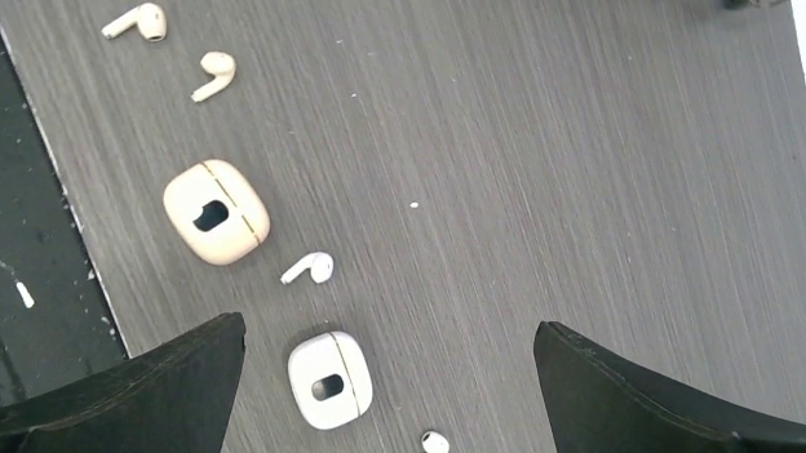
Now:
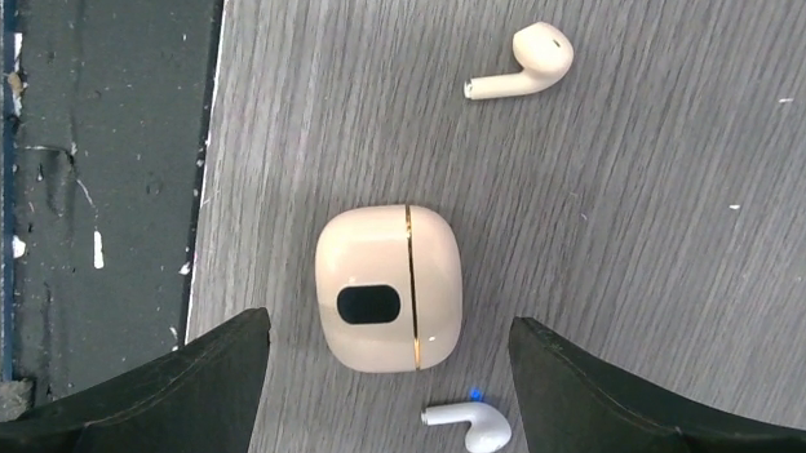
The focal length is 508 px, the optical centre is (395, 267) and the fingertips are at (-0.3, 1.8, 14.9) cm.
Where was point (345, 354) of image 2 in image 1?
[214, 253]
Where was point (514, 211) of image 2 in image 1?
[256, 147]
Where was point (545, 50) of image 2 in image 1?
[220, 63]
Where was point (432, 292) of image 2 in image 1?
[241, 195]
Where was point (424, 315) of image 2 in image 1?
[244, 207]
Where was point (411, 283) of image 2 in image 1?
[227, 195]
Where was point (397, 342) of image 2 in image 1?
[237, 230]
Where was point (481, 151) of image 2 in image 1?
[220, 125]
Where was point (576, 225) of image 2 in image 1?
[290, 138]
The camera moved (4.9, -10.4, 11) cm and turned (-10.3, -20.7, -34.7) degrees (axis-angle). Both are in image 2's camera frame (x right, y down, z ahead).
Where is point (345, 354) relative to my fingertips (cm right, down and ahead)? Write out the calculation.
Match in image 1: (214, 253)
Lens distortion: small
Without the rotation = (214, 253) rotated by (10.3, 20.7, 34.7) degrees = (458, 122)
Disparity in y = 122 - 354 = -232 px
Pixels from centre = 122 - 267 = -145 px
Depth = (focal length × move down - pixels from centre × move ahead) / disparity = (508 × (-10.4) - (-145) × 11) / (-232) = (-5283.2 - (-1595)) / (-232) = -3688.2 / (-232) = 15.9 cm
Right of the camera = (x - centre x) × depth / focal length = (345 - 395) × 15.9 / 508 = -1.6 cm
Down from the camera = (y - centre y) × depth / focal length = (354 - 267) × 15.9 / 508 = 2.7 cm
Offset = (right, down, depth) - fingertips = (-1.6, 2.7, 15.9) - (-0.3, 1.8, 14.9) = (-1.3, 0.9, 1.0) cm
Would the fingertips close on that exact spot? maybe
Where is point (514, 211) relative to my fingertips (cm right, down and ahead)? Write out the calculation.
Match in image 1: (256, 147)
Lens distortion: small
Without the rotation = (256, 147) rotated by (10.3, 20.7, 34.7) degrees = (557, 44)
Disparity in y = 44 - 211 = -167 px
Pixels from centre = 44 - 267 = -223 px
Depth = (focal length × move down - pixels from centre × move ahead) / disparity = (508 × (-10.4) - (-223) × 11) / (-167) = (-5283.2 - (-2453)) / (-167) = -2830.2 / (-167) = 16.9 cm
Right of the camera = (x - centre x) × depth / focal length = (514 - 395) × 16.9 / 508 = 4.0 cm
Down from the camera = (y - centre y) × depth / focal length = (211 - 267) × 16.9 / 508 = -1.9 cm
Offset = (right, down, depth) - fingertips = (4.0, -1.9, 16.9) - (-0.3, 1.8, 14.9) = (4.3, -3.7, 2.0) cm
Would the fingertips close on that exact spot? no
